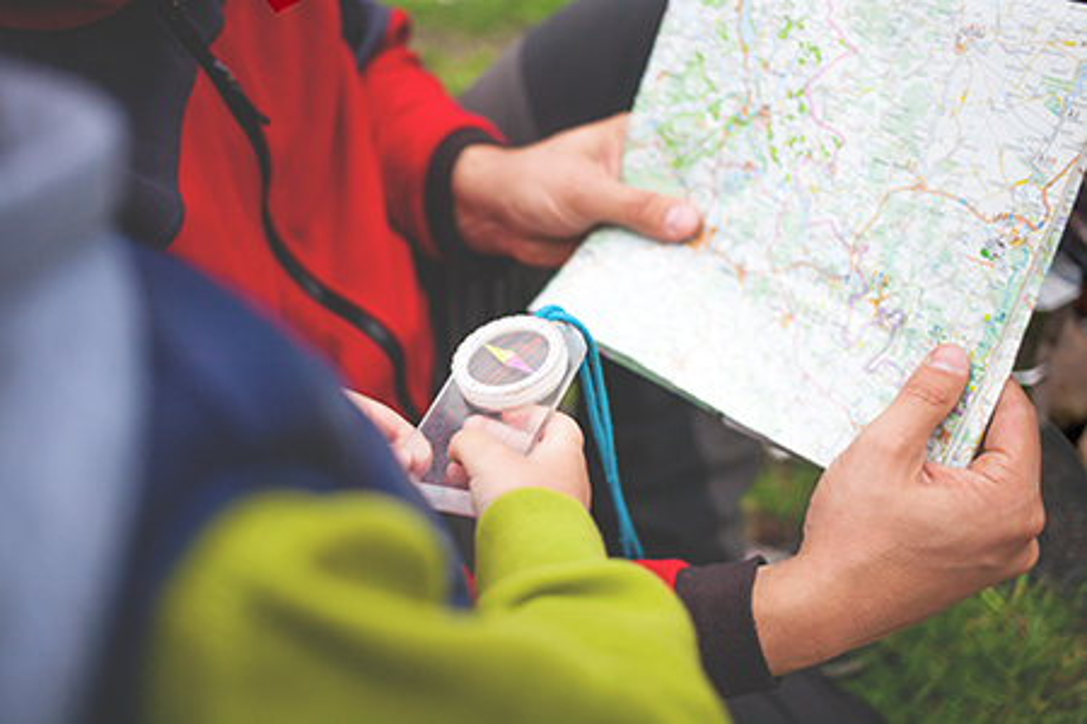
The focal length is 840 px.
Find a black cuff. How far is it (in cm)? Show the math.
Position in the image: (445, 199)
Endpoints: (450, 133), (457, 264)
Apparent size = √((457 - 450)² + (264 - 133)²) = 131 px
True size ≈ 8.1 cm
Depth = focal length × true size / apparent size = 840 × 8.1 / 131 = 51.9 cm
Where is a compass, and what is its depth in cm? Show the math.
Position in the image: (510, 363)
Endpoints: (457, 382), (564, 343)
Apparent size = √((564 - 457)² + (382 - 343)²) = 114 px
True size ≈ 4.9 cm
Depth = focal length × true size / apparent size = 840 × 4.9 / 114 = 36.1 cm
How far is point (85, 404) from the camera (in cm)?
18.8
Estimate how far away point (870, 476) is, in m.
0.347
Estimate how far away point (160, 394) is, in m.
0.199
